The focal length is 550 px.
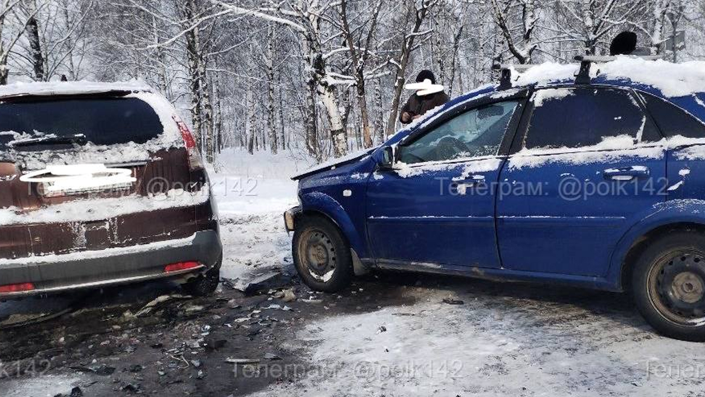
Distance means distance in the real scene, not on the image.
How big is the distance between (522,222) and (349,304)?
159 centimetres

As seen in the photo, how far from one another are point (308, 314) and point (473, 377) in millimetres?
1666

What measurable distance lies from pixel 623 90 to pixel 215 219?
3059 mm

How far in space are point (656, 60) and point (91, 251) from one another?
412 centimetres

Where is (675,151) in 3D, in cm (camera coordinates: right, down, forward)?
(186, -27, 319)

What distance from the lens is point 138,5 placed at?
20178 mm

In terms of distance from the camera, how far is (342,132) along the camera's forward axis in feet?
38.4

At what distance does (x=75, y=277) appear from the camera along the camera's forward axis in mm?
3748

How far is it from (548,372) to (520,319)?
2.85 feet

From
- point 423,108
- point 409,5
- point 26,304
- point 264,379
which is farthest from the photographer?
point 409,5

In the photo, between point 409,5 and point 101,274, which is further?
point 409,5

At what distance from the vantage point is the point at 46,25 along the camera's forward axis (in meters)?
19.2

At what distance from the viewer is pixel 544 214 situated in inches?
142

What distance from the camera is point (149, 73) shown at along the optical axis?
34.6m

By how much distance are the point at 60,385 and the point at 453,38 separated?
30.8 metres

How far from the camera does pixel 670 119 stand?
10.7 ft

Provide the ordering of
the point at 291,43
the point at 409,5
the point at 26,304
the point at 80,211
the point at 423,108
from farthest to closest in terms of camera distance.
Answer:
the point at 291,43 → the point at 409,5 → the point at 423,108 → the point at 26,304 → the point at 80,211

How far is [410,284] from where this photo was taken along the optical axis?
194 inches

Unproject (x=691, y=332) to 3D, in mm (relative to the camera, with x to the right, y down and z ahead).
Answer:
(1971, 780, 3201)

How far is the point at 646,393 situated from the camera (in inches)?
106

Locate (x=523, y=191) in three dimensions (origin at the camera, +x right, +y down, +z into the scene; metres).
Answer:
(1.14, -0.05, 3.68)

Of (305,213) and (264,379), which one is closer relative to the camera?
(264,379)

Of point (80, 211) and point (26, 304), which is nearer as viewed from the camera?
point (80, 211)
